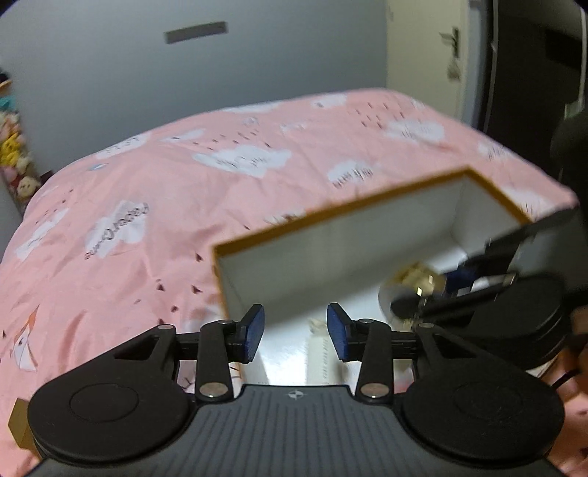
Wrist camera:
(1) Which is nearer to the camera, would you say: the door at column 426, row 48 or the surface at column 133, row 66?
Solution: the surface at column 133, row 66
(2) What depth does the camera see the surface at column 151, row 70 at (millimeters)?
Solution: 1368 mm
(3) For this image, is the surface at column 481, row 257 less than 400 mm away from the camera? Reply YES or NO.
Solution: YES
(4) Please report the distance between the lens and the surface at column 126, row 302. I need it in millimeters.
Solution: 315 mm
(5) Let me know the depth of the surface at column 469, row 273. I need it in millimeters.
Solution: 167 mm
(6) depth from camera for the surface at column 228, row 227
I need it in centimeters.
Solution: 43.1 cm
